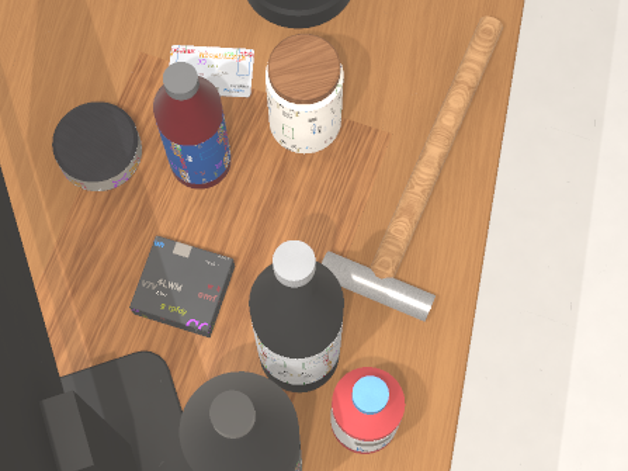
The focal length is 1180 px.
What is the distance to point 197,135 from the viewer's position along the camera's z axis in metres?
1.040

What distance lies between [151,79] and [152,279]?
8.78 inches

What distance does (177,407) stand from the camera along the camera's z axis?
42.79 inches

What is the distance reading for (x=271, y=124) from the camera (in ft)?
3.779

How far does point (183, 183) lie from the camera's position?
1.162m

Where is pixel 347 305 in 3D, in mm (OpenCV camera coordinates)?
(32, 67, 1128)

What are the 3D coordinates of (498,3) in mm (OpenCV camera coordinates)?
(190, -239, 1228)

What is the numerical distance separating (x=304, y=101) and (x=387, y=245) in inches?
6.41

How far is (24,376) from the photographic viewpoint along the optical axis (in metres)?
0.803

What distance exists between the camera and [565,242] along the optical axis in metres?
2.103

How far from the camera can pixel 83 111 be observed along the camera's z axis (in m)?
1.153

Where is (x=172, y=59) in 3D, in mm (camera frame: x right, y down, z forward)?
(-146, -181, 1208)

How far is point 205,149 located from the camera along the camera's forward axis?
107.6cm

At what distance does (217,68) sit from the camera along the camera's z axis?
1.205 metres

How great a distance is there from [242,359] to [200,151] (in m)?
0.201
